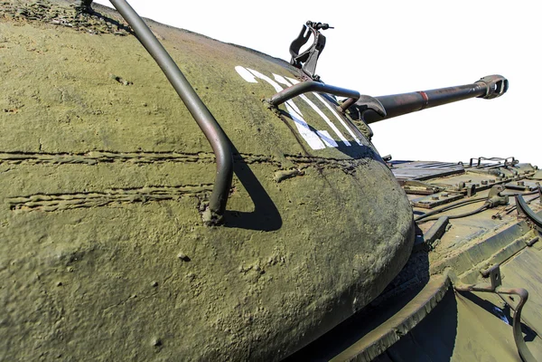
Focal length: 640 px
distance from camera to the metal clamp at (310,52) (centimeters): 357
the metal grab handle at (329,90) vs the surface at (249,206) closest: surface at (249,206)
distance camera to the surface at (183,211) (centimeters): 208
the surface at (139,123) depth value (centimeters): 217
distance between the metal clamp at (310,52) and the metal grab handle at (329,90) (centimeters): 106
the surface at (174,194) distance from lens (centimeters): 209
